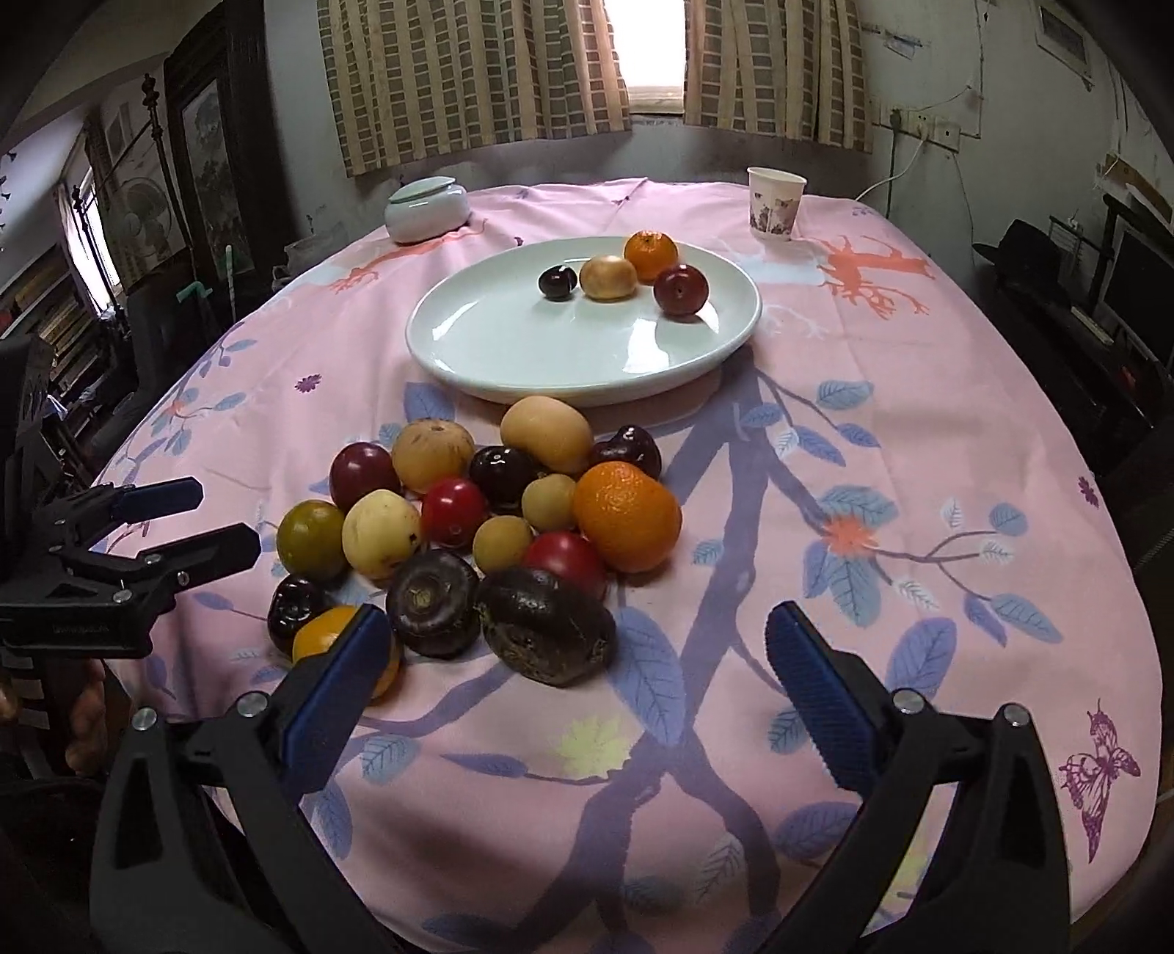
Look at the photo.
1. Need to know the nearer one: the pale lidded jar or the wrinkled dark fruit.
The wrinkled dark fruit
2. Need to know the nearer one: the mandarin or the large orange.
The large orange
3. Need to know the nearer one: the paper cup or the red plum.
The red plum
